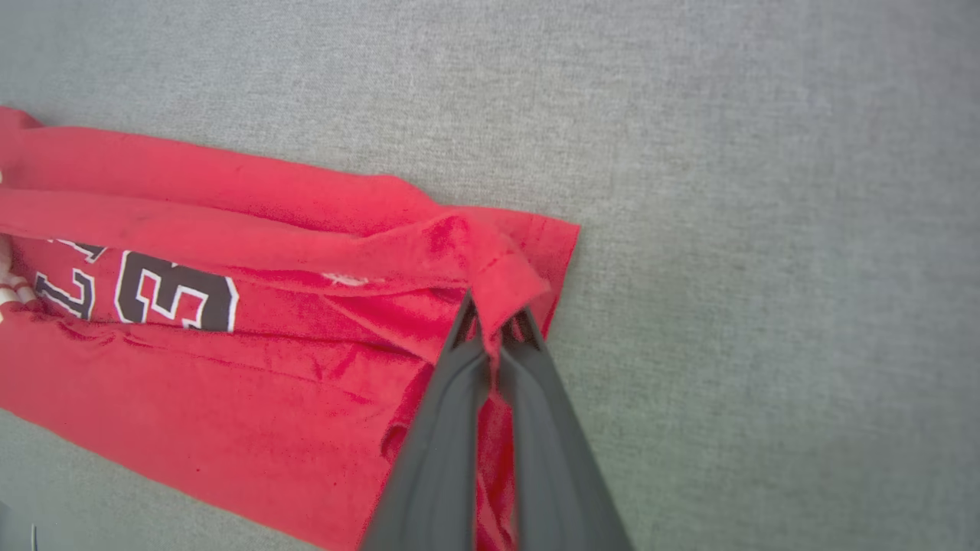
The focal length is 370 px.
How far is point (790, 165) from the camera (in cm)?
12.9
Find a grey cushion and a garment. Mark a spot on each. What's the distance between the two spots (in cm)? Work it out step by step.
Grey cushion: at (746, 132), depth ≈ 13.4 cm
Garment: at (249, 282), depth ≈ 16.0 cm
Gap across the image ≈ 20.5 cm
Depth gap = 16.0 - 13.4 = 2.6 cm
Total distance = √(gap across the image² + depth gap²) = √(20.5² + 2.6²) = 20.7 cm
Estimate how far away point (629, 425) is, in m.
0.128
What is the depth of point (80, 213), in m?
0.186
